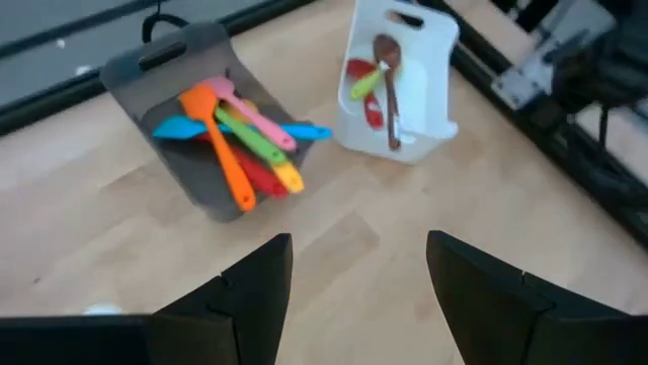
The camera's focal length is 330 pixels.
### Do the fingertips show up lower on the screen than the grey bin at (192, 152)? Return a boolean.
True

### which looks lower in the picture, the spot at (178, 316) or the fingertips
The spot at (178, 316)

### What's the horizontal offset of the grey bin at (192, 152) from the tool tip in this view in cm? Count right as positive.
-17.0

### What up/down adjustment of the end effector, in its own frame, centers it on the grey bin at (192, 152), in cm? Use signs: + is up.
-4.0

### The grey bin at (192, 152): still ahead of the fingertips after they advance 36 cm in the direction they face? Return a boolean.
False

